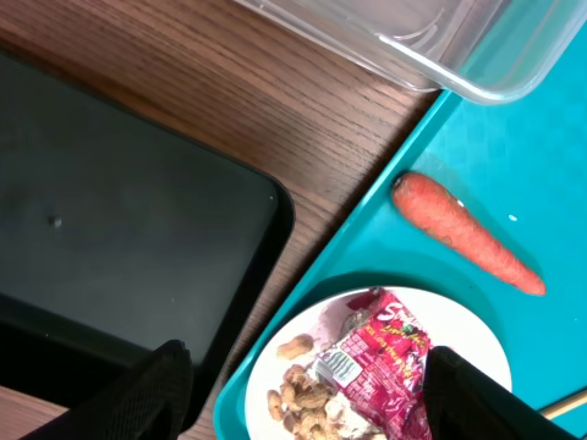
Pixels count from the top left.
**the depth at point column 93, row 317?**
27.6 centimetres

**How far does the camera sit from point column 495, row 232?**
26.0 centimetres

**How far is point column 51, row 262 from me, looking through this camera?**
26.5 centimetres

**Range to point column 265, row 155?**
24.9 centimetres

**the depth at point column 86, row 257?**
26.4 centimetres

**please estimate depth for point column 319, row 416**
27.8 centimetres

